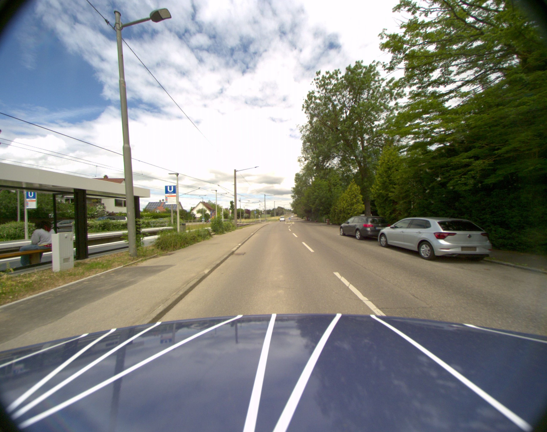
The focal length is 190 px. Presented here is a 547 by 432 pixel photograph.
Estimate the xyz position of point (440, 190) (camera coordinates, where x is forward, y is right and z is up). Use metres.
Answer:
(10.10, 8.72, 1.44)

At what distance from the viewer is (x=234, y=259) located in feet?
25.6

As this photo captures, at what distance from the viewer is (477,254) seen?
5655 millimetres

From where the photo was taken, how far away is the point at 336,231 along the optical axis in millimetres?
18953

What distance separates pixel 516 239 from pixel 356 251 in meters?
5.32

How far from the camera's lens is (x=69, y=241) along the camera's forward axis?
5.56 metres

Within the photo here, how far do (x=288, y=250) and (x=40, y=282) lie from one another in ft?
25.9

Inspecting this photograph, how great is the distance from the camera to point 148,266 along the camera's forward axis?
6769 millimetres

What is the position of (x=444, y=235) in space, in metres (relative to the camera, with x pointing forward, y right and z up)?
(5.95, 5.27, -0.55)

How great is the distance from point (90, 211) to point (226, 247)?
30.4 m

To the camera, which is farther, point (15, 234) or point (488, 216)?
point (15, 234)

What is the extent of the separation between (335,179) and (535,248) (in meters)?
40.2

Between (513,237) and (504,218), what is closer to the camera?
(513,237)

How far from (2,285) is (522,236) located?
15029 mm

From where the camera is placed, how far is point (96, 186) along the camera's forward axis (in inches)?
269

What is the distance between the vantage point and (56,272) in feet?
17.2

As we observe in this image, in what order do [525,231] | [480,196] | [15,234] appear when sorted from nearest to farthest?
[525,231] < [480,196] < [15,234]

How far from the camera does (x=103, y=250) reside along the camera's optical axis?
8.92 meters

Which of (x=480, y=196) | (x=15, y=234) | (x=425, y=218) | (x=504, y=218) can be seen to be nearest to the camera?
(x=504, y=218)

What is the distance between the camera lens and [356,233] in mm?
12210

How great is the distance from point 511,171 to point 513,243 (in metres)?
2.82

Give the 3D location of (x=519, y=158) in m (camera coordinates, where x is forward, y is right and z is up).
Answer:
(6.90, 8.80, 2.13)

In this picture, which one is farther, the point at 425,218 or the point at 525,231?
the point at 425,218
